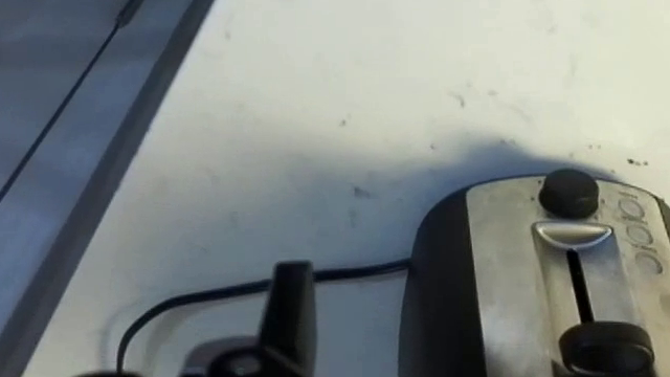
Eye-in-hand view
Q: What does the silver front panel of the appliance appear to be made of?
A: Brushed metal
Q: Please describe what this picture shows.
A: The picture shows a silver and black toaster with a dark cord on a pale, speckled surface, with part of a dark gripper visible at the bottom edge.
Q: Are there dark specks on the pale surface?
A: Yes, several dark specks are visible on the pale surface.
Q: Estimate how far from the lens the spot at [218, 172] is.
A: It's roughly 443 mm from the lens.
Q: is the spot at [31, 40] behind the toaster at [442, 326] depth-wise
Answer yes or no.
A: Yes
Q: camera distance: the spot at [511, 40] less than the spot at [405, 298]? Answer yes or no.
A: Yes
